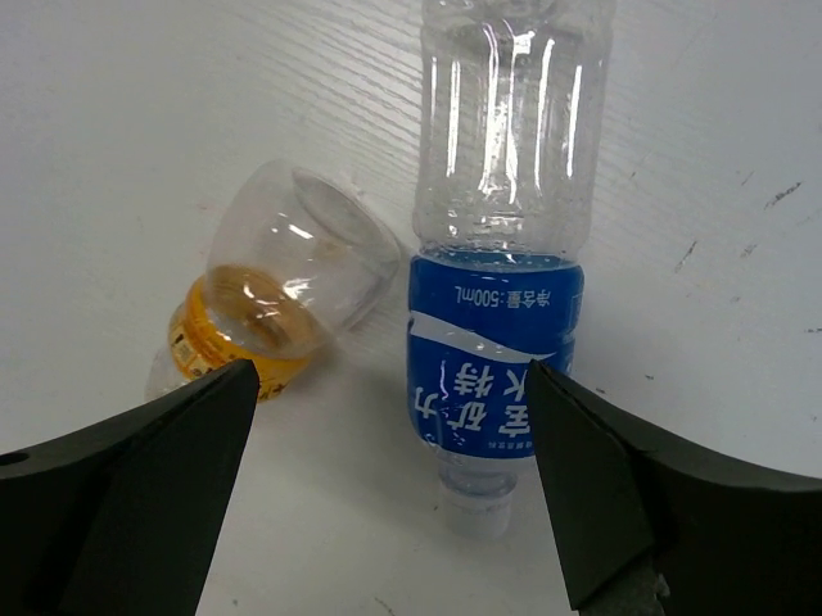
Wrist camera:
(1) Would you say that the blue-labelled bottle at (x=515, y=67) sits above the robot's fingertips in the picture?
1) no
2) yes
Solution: 2)
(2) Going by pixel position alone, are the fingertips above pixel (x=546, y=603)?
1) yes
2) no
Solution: 1)
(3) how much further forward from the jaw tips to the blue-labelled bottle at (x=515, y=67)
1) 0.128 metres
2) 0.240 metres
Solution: 1)
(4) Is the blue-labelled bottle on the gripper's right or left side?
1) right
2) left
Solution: 1)
